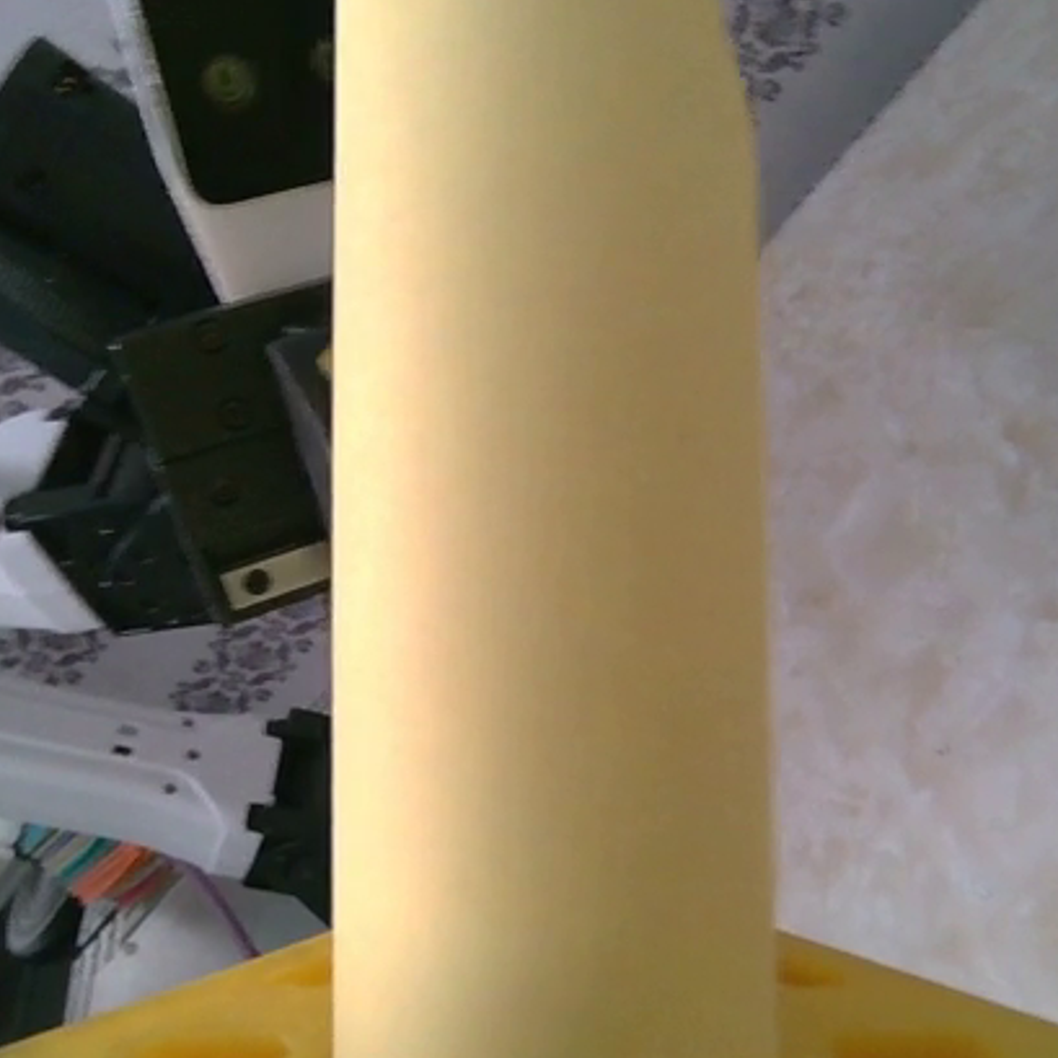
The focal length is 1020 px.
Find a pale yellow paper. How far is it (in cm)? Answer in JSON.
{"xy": [557, 997], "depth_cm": 5.8}
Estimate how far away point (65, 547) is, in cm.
30.6
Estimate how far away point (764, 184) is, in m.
0.704
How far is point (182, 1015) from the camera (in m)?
0.072
